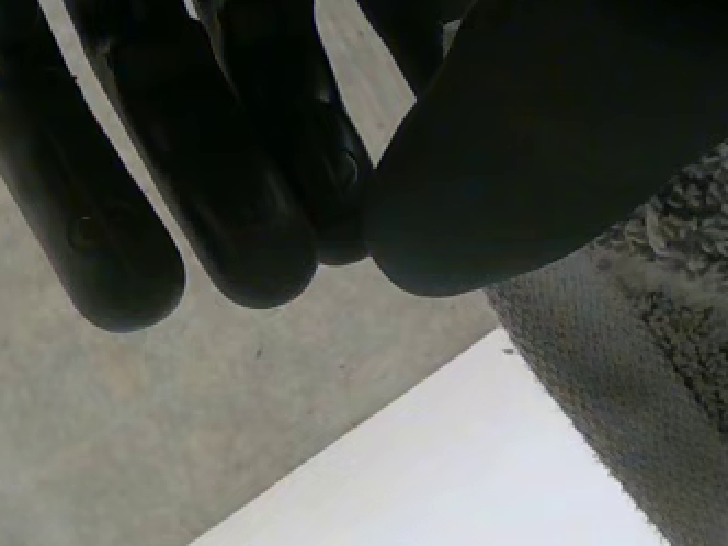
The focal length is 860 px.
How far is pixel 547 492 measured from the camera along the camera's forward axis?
50.3cm

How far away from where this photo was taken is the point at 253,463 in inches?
28.20

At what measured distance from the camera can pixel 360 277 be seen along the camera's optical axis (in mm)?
731

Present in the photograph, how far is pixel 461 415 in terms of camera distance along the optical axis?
657mm

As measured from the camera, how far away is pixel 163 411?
696 millimetres

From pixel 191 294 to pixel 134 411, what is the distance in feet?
0.344

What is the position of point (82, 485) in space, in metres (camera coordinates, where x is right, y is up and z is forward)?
(-0.227, -0.172, 0.683)

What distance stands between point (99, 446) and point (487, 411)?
31.1 centimetres

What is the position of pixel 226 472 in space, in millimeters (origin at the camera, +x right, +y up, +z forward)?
(-115, -167, 712)

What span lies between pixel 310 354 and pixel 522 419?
0.658ft

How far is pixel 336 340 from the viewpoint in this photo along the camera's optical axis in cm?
72.9

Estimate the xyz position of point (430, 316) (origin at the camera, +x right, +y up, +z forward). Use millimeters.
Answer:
(58, -39, 749)

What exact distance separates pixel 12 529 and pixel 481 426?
1.247 feet

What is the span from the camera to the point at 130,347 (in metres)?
0.686

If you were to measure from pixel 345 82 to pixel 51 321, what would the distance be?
0.305 metres

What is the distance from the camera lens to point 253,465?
0.716 meters

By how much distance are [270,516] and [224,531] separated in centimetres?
4.5

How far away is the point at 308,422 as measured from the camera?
727 mm
